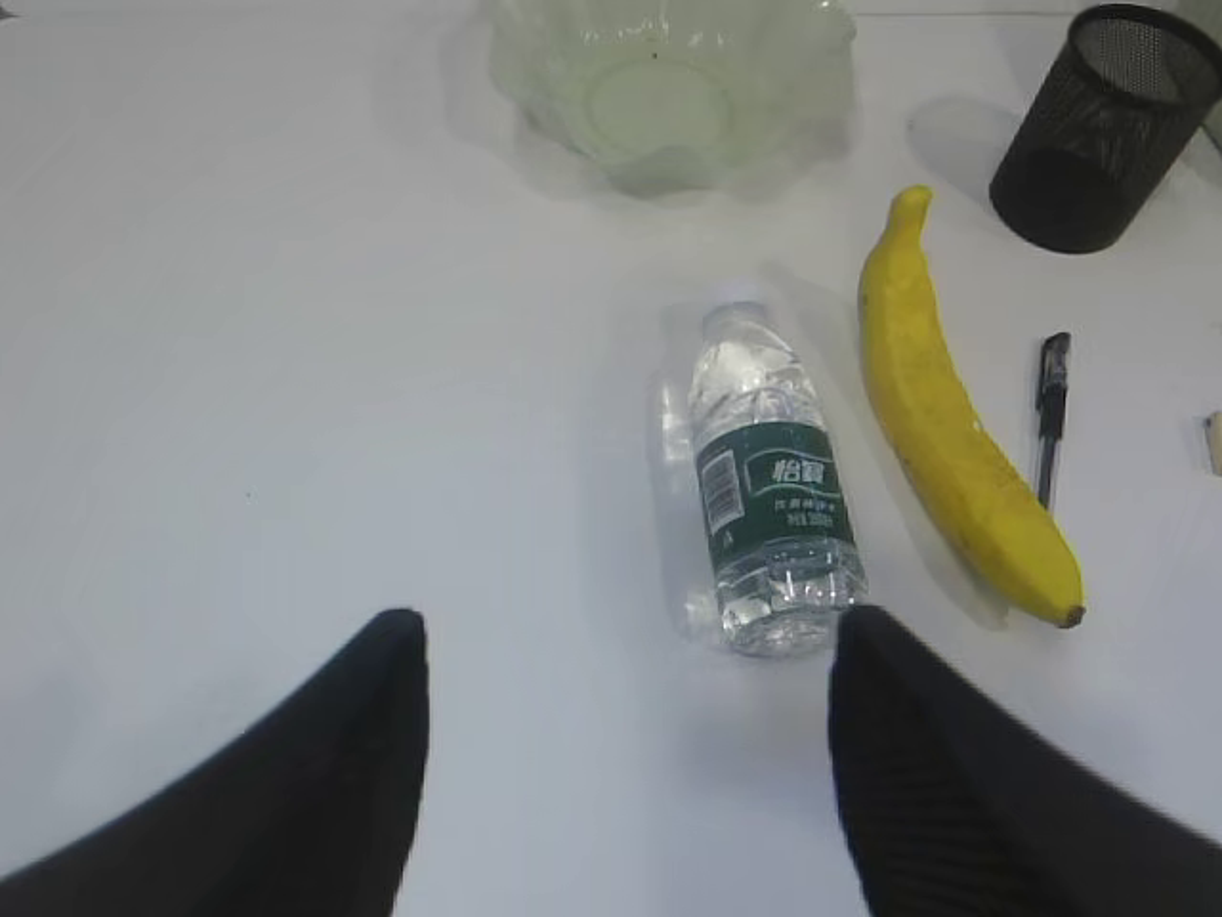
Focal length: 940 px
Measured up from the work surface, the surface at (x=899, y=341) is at 4.0 centimetres.
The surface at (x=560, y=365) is 0.0 centimetres above the work surface.
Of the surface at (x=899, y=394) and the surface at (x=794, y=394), the surface at (x=899, y=394) is lower.
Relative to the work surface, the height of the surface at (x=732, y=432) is 5.2 centimetres.
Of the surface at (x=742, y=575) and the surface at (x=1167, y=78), the surface at (x=1167, y=78) is higher.
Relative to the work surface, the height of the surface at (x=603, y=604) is 0.0 centimetres.
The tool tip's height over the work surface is 26.3 centimetres.
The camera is 38.1 centimetres above the work surface.
